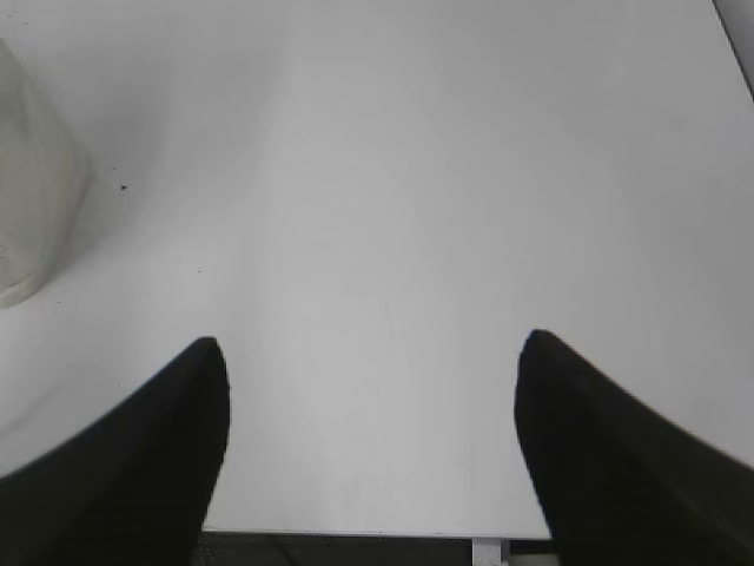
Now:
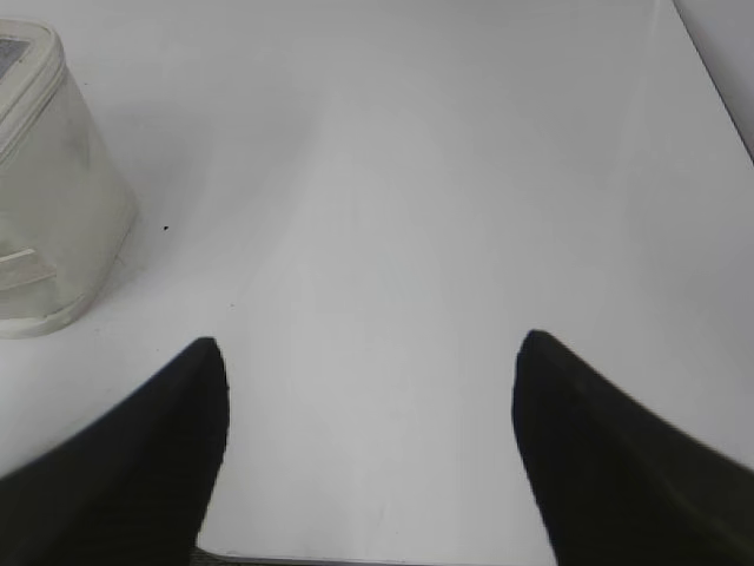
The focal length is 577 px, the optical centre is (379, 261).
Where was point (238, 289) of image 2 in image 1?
[205, 254]
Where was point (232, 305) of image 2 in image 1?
[199, 272]
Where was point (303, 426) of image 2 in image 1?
[277, 398]
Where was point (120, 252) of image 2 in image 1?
[78, 217]
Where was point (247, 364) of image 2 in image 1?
[218, 335]
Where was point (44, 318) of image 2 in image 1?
[3, 292]
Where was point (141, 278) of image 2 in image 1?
[102, 245]
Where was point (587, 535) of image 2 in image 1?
on the gripper
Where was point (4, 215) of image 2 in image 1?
out of view
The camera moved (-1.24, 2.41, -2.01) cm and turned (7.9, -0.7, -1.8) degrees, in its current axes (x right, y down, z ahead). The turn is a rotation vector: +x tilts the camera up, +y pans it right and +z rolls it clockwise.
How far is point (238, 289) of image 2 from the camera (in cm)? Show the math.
Same point in image 1: (205, 254)
Lens distortion: small
With the camera's turn undone = (205, 254) rotated by (-7.9, 0.7, 1.8) degrees = (210, 328)
Shift in y = 328 - 289 = 39 px
Pixels from centre = 328 - 261 = 67 px
Depth = (focal length * move down - pixels from centre * move ahead) / shift = (577 * 2.41 - 67 * (-2.01)) / 39 = (1390.57 - (-134.67)) / 39 = 1525.24 / 39 = 39.1 cm
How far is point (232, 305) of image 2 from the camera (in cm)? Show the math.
Same point in image 1: (199, 272)
Lens distortion: small
With the camera's turn undone = (199, 272) rotated by (-7.9, 0.7, 1.8) degrees = (203, 346)
Shift in y = 346 - 305 = 41 px
Pixels from centre = 346 - 261 = 85 px
Depth = (focal length * move down - pixels from centre * move ahead) / shift = (577 * 2.41 - 85 * (-2.01)) / 41 = (1390.57 - (-170.85)) / 41 = 1561.42 / 41 = 38.1 cm
